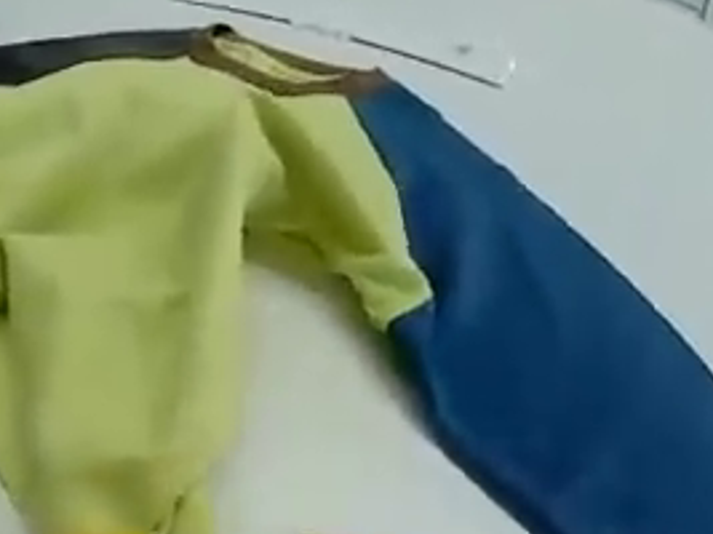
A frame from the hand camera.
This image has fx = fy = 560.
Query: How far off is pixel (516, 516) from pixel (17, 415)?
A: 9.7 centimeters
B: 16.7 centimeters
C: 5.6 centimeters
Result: B
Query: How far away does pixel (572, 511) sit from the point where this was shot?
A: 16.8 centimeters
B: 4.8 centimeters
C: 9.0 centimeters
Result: A
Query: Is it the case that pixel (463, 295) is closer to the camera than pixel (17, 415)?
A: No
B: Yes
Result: A
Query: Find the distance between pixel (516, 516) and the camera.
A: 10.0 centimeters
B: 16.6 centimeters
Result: B
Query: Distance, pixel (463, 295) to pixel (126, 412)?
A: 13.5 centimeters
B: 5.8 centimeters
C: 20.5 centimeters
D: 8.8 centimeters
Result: A
